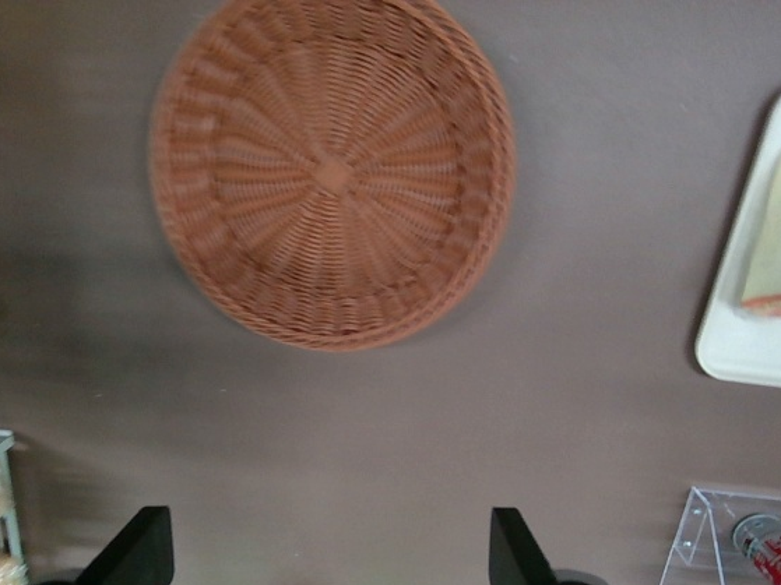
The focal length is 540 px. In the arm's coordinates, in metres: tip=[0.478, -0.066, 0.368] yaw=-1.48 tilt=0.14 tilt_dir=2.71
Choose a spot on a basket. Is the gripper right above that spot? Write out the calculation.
Basket: at (333, 140)
Spot straight below the gripper: (385, 293)
Offset right in the image ≈ -0.044 m
Offset up in the image ≈ 0.133 m
Image right, in the arm's axes = (cos(yaw), sin(yaw)) = (cos(-1.48), sin(-1.48)) = (0.091, -0.996)
Image up, in the arm's axes = (-sin(yaw), cos(yaw)) = (0.996, 0.091)
Move = offset right · image right + offset up · image up = -0.044 · (0.091, -0.996) + 0.133 · (0.996, 0.091) = (0.128, 0.056) m
Goal = tip + move = (0.478, -0.066) + (0.128, 0.056) = (0.606, -0.010) m
Distance to move = √(0.128² + 0.056²) = 0.140 m
Lined up (within 0.02 m)? 0.140 ≥ 0.02, so no
